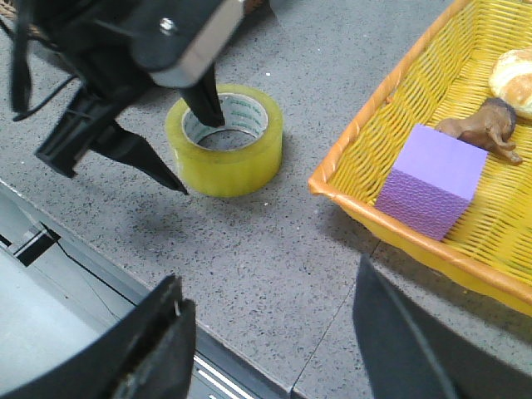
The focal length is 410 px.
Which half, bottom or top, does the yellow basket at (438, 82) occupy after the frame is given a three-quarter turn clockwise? Top
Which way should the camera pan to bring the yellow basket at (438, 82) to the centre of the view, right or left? Right
